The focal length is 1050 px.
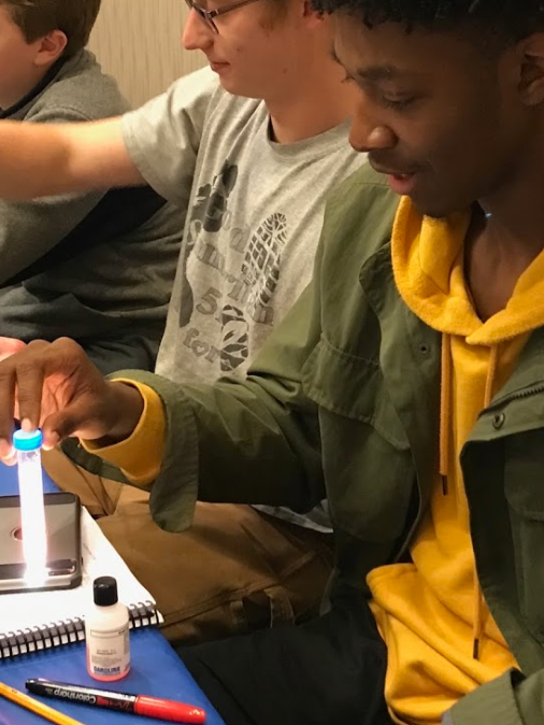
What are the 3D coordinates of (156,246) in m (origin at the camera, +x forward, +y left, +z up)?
(2.03, 0.22, 0.22)

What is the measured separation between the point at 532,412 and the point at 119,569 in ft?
1.31

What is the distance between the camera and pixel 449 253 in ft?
3.46

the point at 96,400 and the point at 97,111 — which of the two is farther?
the point at 97,111

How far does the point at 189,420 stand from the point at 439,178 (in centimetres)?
39

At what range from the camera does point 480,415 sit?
3.18 ft

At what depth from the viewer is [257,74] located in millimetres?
1434

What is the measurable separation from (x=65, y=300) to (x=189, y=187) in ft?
1.25

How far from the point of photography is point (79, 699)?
811 millimetres

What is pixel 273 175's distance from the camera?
1.50m

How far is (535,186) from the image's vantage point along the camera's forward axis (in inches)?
37.5

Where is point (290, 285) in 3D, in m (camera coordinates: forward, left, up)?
(1.43, -0.03, 0.11)

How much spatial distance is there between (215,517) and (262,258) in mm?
371

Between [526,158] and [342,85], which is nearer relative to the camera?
[526,158]

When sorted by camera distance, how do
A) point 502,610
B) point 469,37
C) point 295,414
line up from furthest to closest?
point 295,414, point 502,610, point 469,37

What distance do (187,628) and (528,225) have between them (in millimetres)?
598

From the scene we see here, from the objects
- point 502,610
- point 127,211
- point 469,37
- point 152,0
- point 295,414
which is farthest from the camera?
point 152,0

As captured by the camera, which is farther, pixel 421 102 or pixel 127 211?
pixel 127 211

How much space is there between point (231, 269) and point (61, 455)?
375mm

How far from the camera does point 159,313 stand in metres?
1.99

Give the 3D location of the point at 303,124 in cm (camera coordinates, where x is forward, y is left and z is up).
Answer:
(148, -4, 34)

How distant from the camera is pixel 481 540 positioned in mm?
1000

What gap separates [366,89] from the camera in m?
0.91
